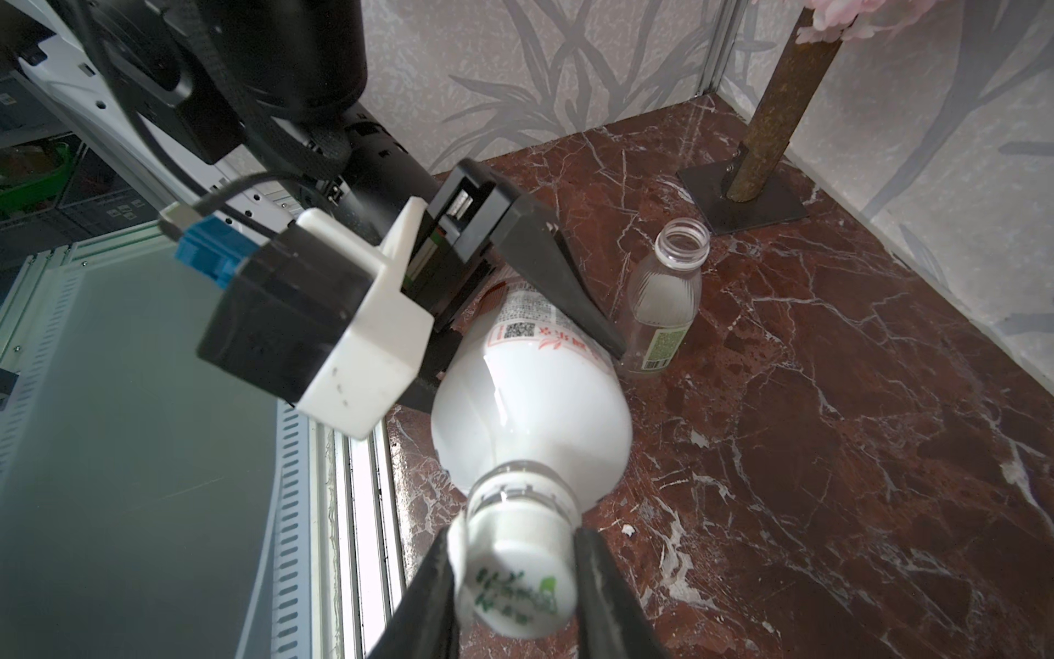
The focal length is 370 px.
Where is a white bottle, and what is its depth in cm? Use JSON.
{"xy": [532, 429], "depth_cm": 11.4}
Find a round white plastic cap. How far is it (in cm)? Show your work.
Position in the image: (521, 588)
Edge pixels: (466, 551), (574, 558)
Apparent span = sqrt((574 - 466)**2 + (558 - 551)**2) = 108 px
Physical span ~ 2.3 cm
Depth = focal length * physical span / apparent span = 370 * 2.3 / 108 = 7.9 cm
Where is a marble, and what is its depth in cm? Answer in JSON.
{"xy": [825, 515], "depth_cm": 36.2}
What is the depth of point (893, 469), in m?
0.38
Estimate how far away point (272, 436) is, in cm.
45.3
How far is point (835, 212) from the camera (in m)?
0.54
